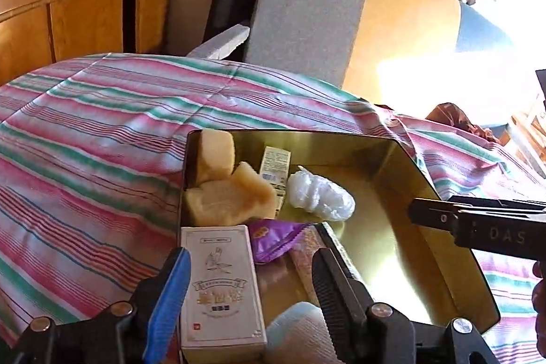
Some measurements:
Query: the depth at the gold tin? Roughly is fine.
Result: Roughly 10 inches.
Query: For a 0.79 inches opening, is the yellow sponge at (216, 153) narrow enough?
Result: nope
